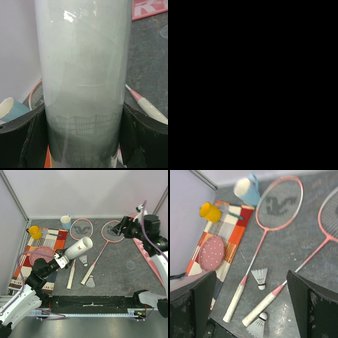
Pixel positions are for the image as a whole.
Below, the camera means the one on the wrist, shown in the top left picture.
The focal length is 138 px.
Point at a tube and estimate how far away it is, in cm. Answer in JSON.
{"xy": [84, 70], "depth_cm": 7.8}
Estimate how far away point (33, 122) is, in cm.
8.4
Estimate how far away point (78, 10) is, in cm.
6.9
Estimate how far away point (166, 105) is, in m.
0.339
